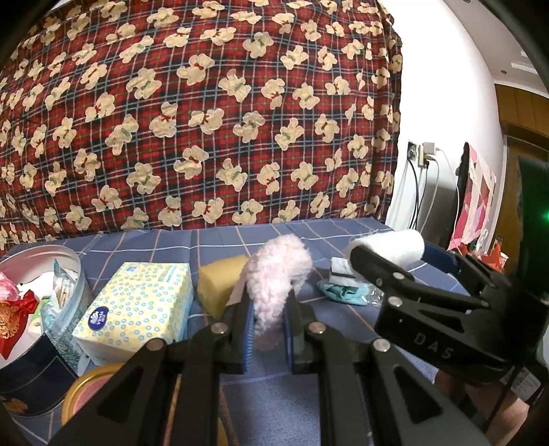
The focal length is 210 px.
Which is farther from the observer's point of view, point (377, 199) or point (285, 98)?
point (377, 199)

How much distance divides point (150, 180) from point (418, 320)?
0.47 m

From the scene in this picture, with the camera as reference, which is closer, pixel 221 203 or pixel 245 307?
pixel 245 307

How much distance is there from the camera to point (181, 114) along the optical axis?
13.87 inches

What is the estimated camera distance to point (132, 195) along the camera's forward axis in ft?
1.25

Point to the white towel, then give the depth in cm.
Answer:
(395,245), 13.7 cm

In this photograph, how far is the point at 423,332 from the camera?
66mm

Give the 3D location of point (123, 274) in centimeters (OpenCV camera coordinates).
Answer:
(-16.1, 4.5, 19.0)

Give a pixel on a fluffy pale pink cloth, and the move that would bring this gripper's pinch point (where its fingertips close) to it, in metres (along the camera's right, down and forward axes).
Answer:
[278,274], offset (0.005, -0.014, -0.024)

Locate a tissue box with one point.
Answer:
(137, 305)

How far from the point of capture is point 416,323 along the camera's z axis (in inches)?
2.74

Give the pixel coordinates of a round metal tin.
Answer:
[74, 274]

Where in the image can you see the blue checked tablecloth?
[343,326]

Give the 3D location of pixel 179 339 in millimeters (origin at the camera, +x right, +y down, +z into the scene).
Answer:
(-86, 102, 173)

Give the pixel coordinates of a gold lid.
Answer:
(89, 384)

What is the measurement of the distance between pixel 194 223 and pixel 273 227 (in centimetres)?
19.2

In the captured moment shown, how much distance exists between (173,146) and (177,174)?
0.207ft

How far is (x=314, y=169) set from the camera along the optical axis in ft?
1.71

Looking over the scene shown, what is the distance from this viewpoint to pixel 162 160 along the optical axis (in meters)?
0.38

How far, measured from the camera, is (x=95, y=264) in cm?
28.2

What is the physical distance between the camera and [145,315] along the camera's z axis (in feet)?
0.47

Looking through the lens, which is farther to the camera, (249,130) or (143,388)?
(249,130)

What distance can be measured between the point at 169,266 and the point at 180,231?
250 millimetres
